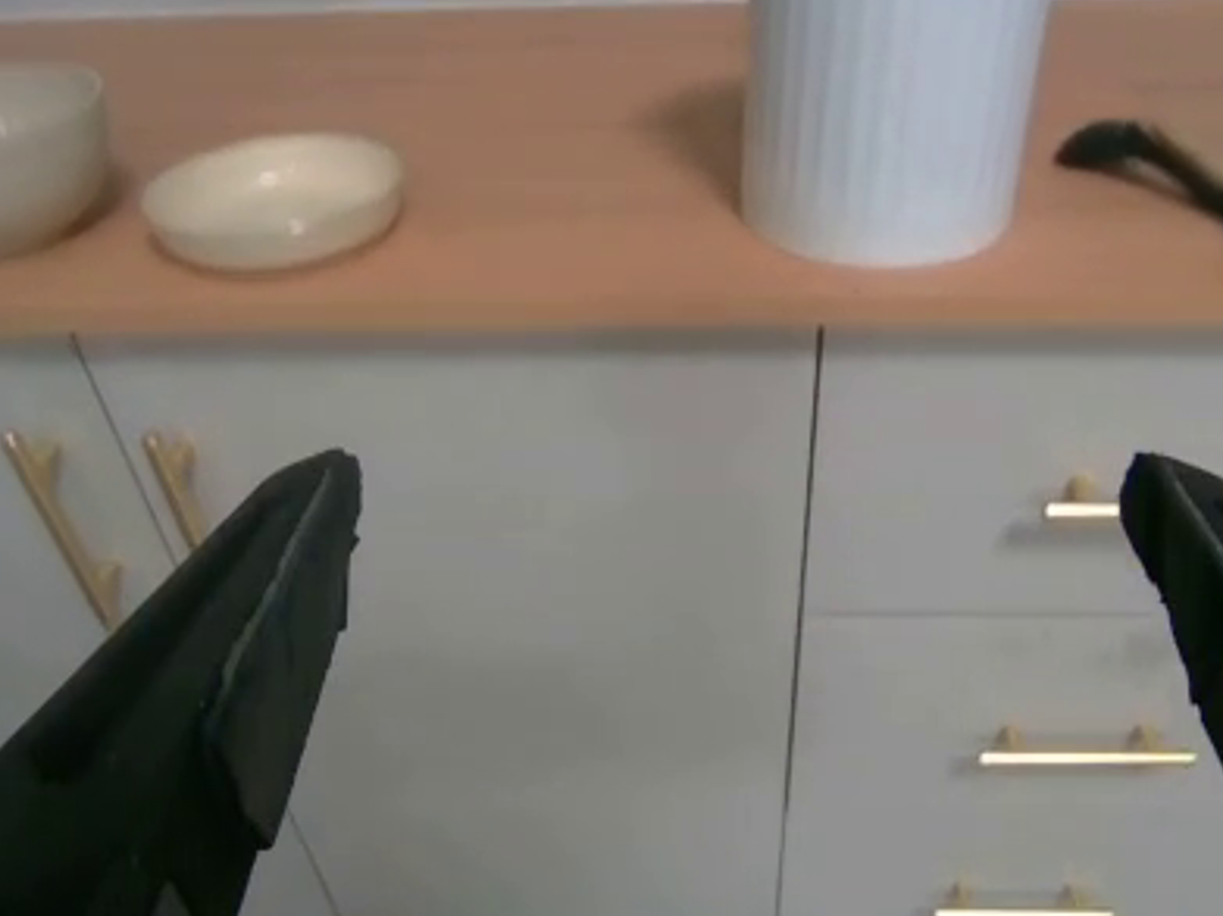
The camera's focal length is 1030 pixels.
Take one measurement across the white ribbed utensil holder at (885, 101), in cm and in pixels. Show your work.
Real size: about 12.8 cm
Edges: (749, 96), (1027, 108)
Size in the image = sqrt((1027 - 749)^2 + (108 - 96)^2) = 278 px
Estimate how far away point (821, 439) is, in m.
0.548
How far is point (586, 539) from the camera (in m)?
0.603
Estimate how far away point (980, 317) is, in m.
0.484
